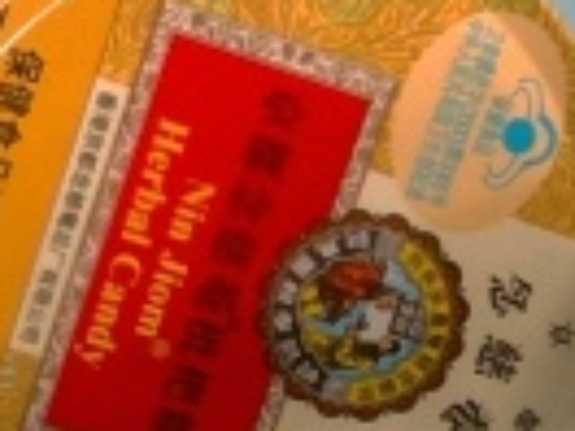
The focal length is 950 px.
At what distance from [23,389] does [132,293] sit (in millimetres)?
12

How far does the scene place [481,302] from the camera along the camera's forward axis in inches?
3.10

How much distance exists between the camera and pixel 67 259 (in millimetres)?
73

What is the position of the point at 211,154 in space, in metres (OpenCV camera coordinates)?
(-0.006, -0.005, 0.074)

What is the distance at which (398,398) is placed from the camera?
78 mm

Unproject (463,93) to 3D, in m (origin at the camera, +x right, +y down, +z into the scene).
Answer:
(0.014, -0.010, 0.078)

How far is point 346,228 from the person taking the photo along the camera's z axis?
3.00 inches

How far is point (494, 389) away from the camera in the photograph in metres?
0.080

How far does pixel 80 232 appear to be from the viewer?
7.3 cm

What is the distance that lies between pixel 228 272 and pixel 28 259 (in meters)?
0.016

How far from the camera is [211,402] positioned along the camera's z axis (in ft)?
0.248

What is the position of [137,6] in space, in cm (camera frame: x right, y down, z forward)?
(-1.2, -1.6, 7.3)

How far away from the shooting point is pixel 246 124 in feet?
0.244

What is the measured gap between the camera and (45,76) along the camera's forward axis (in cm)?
7.2

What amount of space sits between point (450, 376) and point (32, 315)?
0.034 m
